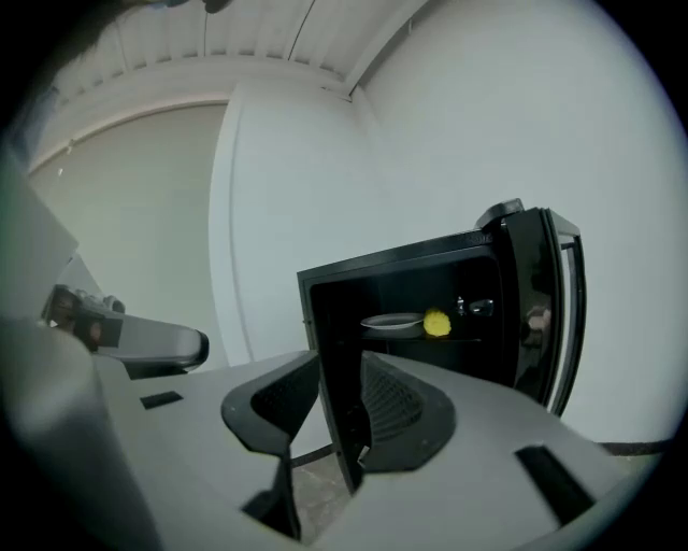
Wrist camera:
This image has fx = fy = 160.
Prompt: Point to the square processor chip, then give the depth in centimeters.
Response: Square processor chip not visible

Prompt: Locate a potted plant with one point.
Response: Not visible

